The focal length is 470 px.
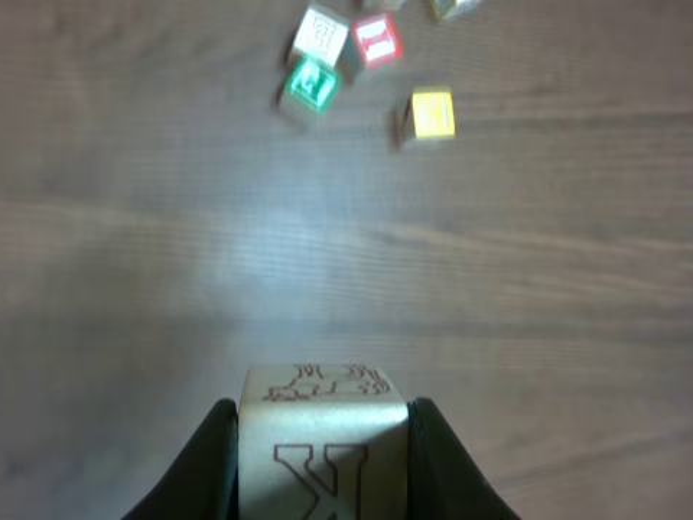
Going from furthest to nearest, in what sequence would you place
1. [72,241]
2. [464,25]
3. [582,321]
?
[582,321]
[464,25]
[72,241]

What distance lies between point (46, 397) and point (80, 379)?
0.073ft

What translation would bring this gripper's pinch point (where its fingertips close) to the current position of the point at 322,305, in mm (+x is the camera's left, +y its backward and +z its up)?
(10, -239, 2)

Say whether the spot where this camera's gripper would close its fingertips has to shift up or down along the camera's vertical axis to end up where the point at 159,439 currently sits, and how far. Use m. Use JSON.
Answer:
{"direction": "down", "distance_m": 0.085}

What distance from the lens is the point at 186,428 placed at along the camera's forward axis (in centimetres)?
30.6

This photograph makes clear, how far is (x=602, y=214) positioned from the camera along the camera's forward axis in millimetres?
404

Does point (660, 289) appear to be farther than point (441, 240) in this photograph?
Yes

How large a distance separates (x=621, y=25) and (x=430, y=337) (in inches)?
12.39

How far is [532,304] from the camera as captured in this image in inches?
15.11

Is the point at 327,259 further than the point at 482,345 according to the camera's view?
No

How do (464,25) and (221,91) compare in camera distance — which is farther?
(464,25)

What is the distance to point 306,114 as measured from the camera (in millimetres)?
329

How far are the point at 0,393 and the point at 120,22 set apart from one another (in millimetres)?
248

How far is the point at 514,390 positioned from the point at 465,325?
0.224ft

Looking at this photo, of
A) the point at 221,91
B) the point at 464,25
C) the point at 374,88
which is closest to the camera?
the point at 221,91

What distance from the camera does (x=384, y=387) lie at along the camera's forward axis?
93 millimetres

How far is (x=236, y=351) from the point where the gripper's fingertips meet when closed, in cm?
23.3

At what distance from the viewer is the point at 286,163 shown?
32.8 cm

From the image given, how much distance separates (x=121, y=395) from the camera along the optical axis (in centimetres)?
29.4

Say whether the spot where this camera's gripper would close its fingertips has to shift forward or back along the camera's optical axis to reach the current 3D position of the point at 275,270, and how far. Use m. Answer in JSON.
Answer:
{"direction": "forward", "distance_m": 0.229}

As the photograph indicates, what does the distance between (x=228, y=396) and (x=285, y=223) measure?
4.91 inches

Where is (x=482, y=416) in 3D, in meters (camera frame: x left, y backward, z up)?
(-0.105, -0.370, -0.122)

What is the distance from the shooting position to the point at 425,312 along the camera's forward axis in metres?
0.36

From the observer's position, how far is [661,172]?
1.387 feet

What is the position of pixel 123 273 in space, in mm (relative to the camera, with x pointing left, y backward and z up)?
(145, -295, -9)

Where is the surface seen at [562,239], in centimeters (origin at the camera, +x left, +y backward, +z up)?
(-17.5, -39.2, 1.7)

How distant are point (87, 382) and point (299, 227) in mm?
172
